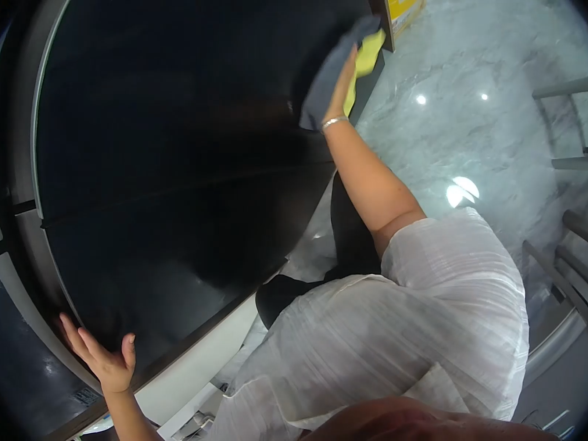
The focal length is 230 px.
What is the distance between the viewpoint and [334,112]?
13.98 inches

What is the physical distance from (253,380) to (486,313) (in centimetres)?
24.9

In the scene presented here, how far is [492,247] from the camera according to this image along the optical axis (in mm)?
173

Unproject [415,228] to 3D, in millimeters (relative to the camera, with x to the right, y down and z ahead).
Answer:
(161, 11, 271)

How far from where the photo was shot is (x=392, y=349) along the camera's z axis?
0.158m

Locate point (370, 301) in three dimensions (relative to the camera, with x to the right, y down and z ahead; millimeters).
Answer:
(76, 81, 208)

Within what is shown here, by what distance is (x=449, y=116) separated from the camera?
0.582m

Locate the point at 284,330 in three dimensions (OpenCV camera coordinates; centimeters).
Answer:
(-1.3, 14.1, 26.8)

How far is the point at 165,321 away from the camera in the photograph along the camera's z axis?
4.499 feet

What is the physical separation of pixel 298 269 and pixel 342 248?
1.666ft

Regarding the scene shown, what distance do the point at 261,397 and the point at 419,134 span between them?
32.47 inches

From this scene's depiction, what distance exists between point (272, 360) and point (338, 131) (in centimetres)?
36.0

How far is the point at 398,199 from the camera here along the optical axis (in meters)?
0.333

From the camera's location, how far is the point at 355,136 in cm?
35.6

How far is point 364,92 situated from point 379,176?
1.635 feet

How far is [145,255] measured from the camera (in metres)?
1.178

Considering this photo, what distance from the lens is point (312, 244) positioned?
0.943m

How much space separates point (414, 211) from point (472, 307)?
217mm
